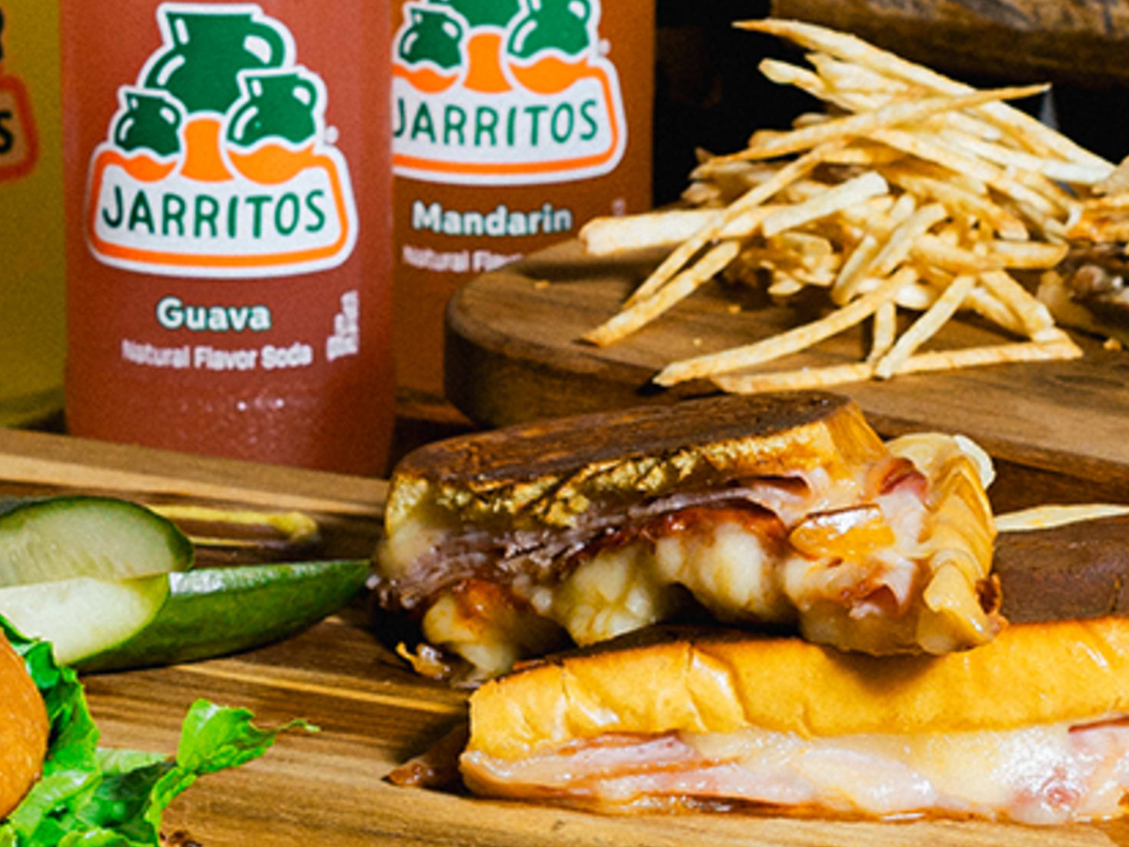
Question: Estimate the distance between the camera and the pile of potato stick near (865, 222). [m] A rough figure will do.
Answer: about 1.02 metres

